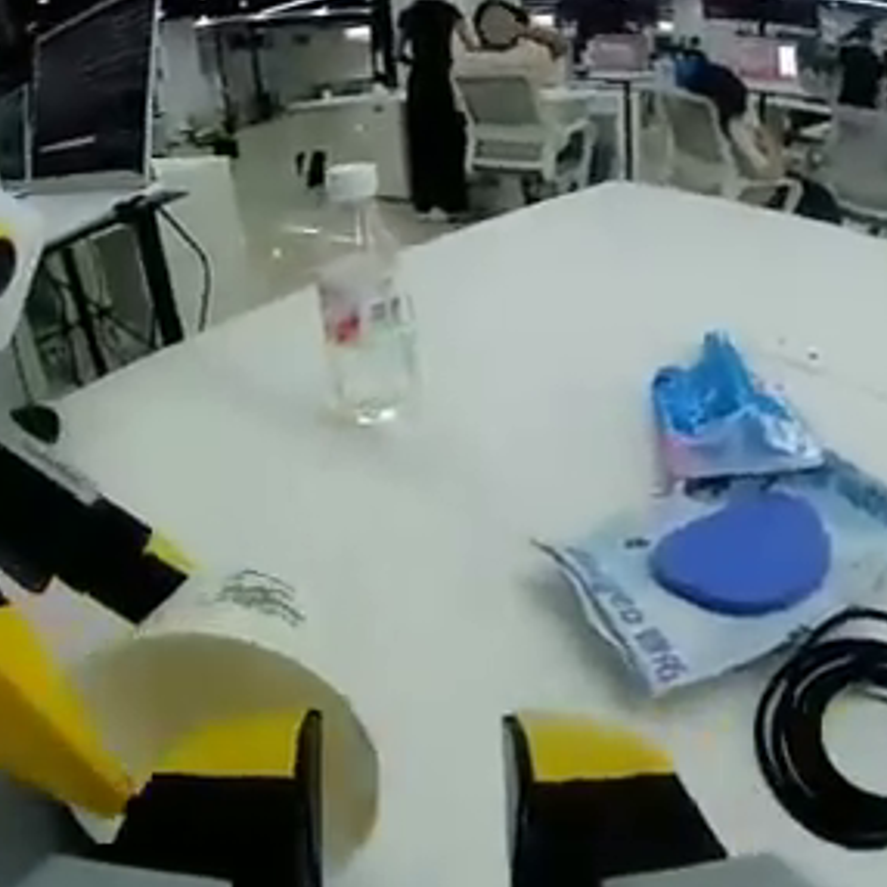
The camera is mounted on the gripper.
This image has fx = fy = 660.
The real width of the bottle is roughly 5.2 cm.
